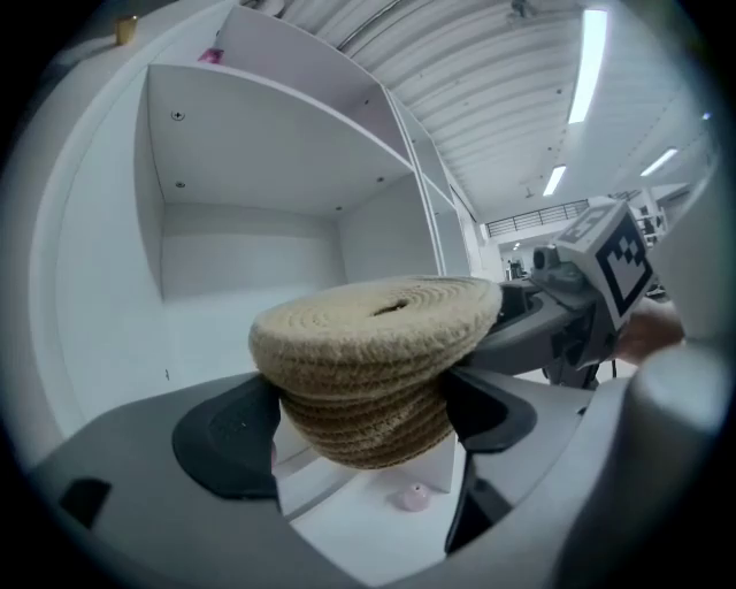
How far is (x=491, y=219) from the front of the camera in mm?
3701

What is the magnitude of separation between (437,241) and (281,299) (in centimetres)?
31.7

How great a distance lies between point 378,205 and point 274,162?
0.216m

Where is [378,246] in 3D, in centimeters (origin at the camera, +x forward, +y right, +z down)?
(36.0, 2.6, -9.5)

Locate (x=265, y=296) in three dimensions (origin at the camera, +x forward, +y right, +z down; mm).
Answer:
(300, -192, 9)

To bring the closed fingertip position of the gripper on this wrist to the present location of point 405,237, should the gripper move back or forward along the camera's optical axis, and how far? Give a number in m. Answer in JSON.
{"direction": "forward", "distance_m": 0.204}

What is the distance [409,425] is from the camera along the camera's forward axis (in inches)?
3.11

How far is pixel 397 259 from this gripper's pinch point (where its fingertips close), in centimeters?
25.7

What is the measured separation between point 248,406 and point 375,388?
63 millimetres

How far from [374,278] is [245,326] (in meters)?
0.272

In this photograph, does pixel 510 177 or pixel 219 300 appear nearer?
pixel 219 300

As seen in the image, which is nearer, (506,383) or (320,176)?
(506,383)

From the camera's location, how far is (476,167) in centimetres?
207.6

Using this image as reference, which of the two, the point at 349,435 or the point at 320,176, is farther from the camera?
the point at 320,176

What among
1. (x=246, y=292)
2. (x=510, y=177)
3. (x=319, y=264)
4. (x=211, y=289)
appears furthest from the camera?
(x=510, y=177)

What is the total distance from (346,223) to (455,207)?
0.354 metres

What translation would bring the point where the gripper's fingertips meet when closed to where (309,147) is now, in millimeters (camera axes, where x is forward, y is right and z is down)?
(77, -84, -246)

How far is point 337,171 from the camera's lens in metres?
0.251

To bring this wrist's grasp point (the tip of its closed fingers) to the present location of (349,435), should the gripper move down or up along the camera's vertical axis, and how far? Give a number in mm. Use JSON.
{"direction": "down", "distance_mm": 20}

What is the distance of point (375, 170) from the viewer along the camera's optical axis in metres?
0.265

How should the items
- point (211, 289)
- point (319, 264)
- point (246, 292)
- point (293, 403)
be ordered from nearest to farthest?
1. point (293, 403)
2. point (211, 289)
3. point (246, 292)
4. point (319, 264)

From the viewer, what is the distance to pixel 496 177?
2320mm

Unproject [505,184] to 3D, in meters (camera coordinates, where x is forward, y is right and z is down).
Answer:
(2.527, 2.713, -2.098)

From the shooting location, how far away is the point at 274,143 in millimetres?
162

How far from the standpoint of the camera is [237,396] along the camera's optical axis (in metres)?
0.060

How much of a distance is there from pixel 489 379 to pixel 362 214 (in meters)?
0.385

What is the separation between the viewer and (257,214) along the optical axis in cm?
29.4
